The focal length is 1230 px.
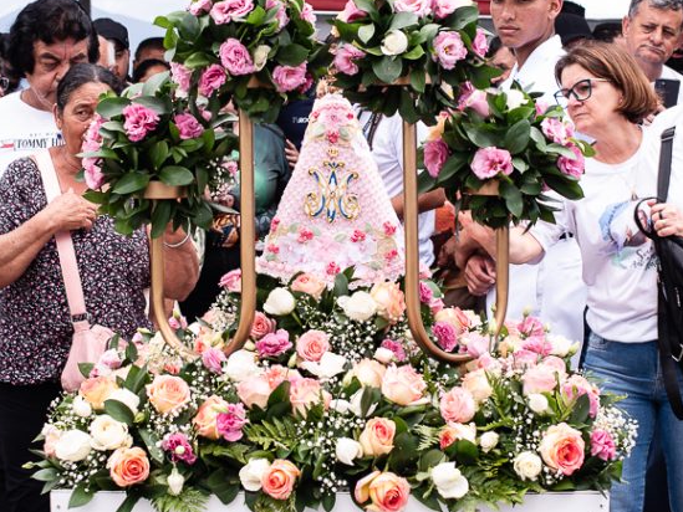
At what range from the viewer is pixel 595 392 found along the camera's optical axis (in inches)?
104

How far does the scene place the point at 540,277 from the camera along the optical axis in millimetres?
4094

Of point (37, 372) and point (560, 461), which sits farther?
point (37, 372)

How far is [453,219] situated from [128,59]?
12.9ft

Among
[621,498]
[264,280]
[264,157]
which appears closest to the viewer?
[264,280]

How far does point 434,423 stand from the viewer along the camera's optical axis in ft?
8.39

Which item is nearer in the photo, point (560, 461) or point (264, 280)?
point (560, 461)

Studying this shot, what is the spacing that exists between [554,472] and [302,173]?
0.95m

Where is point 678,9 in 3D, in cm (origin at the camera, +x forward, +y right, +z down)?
(475, 129, -95)

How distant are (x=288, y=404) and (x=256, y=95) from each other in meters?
0.67

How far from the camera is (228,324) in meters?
2.92

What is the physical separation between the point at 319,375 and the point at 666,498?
7.55 ft

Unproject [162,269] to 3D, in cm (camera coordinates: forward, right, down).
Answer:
(284, -42, 3)

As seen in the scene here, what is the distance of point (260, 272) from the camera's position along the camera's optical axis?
2.96m

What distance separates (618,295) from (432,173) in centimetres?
93

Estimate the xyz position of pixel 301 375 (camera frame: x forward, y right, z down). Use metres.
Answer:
(2.67, -0.09, 0.26)

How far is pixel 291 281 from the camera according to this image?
2.91 m

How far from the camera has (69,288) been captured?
3430mm

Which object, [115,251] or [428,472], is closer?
[428,472]

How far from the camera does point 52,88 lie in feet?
13.5

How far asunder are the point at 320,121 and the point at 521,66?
154 cm

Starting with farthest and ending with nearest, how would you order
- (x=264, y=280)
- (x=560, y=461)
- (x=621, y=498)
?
(x=621, y=498) → (x=264, y=280) → (x=560, y=461)

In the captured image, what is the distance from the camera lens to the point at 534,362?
277 centimetres
